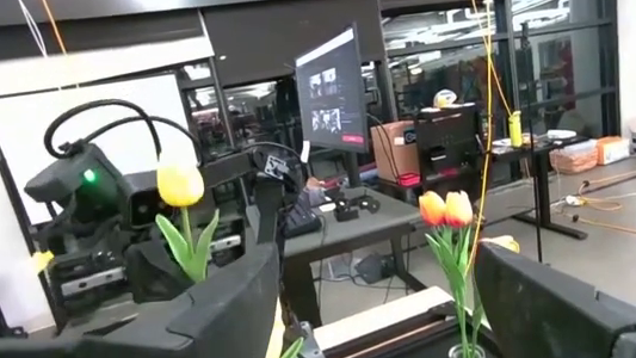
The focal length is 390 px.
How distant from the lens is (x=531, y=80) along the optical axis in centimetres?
429.7

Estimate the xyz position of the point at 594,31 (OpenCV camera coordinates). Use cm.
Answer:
(338.0, -180.3, 449.5)

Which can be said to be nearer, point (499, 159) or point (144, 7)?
point (499, 159)

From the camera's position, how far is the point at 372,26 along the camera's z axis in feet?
12.156

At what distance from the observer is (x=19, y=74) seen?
3050mm

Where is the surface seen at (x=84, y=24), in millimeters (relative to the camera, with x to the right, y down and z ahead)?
(-1775, -1174, 3114)

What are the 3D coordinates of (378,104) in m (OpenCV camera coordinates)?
(0.606, -0.731, 3.805)

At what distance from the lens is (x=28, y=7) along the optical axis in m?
2.989

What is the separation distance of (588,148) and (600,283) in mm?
2869

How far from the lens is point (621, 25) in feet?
14.459

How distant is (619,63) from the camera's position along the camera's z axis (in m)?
4.477

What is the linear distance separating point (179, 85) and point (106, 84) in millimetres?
487

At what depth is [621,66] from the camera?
4478 mm

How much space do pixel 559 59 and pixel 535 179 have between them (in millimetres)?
2274

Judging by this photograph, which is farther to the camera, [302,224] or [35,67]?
[35,67]

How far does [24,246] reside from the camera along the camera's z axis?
9.767 ft

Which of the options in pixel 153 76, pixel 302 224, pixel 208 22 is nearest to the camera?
pixel 302 224

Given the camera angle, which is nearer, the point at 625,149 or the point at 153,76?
the point at 153,76

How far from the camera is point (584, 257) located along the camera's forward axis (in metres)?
2.529

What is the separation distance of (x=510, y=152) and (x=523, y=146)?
7.74 inches

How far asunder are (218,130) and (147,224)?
3.219m

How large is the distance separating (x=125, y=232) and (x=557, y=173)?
508.5cm

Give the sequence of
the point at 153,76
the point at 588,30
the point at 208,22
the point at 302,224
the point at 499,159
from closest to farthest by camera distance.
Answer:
the point at 302,224 < the point at 499,159 < the point at 153,76 < the point at 208,22 < the point at 588,30
